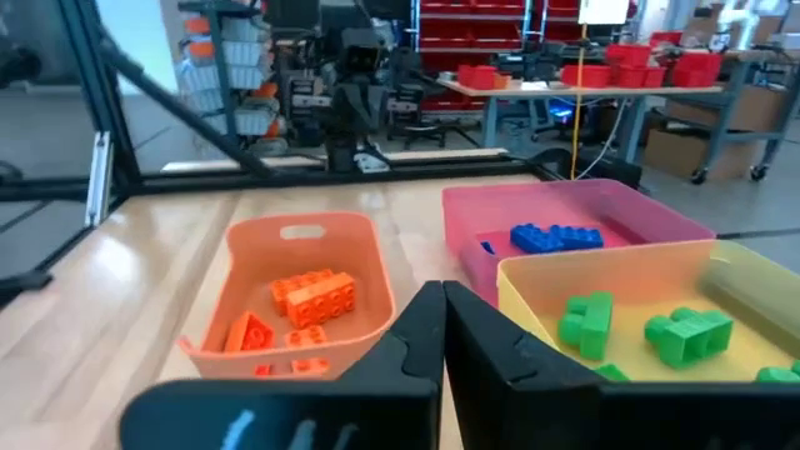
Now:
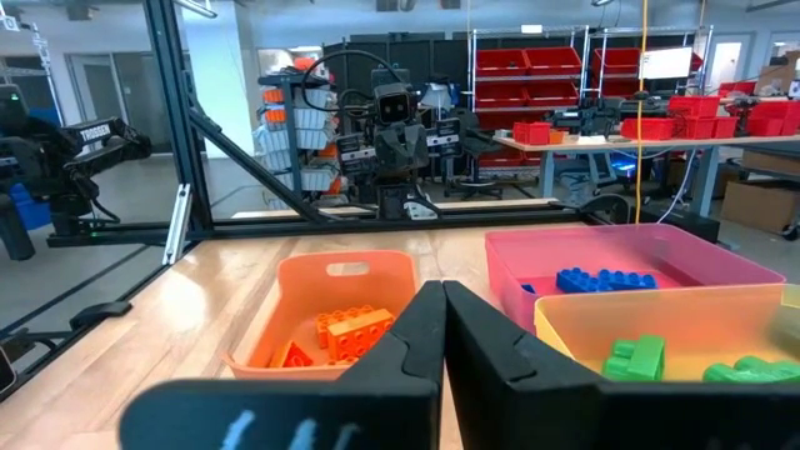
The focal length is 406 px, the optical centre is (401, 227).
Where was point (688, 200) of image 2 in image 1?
[615, 146]
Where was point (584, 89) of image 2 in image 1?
[526, 31]
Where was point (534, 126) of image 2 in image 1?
[479, 70]
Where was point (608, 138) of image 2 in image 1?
[549, 84]
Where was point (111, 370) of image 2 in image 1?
[38, 354]
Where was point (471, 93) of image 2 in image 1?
[415, 31]
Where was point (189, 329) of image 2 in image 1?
[127, 301]
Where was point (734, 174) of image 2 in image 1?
[656, 122]
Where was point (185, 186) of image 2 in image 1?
[103, 135]
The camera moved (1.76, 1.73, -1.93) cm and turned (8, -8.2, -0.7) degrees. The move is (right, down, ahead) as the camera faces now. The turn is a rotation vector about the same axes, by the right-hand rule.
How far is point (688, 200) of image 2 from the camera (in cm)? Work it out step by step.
Match in image 1: (615, 146)
Lens distortion: small
With the camera's turn undone = (615, 146) rotated by (-8, 8.2, 0.7) degrees = (692, 202)
Parallax in x = 692 - 688 = 4 px, too small to triangulate
Estimated depth ≈ 330.5 cm
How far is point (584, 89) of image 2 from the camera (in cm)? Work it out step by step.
Match in image 1: (526, 31)
Lens distortion: small
With the camera's turn undone = (526, 31) rotated by (-8, 8.2, 0.7) degrees = (586, 90)
Parallax in x = 586 - 584 = 2 px, too small to triangulate
Estimated depth ≈ 420.9 cm
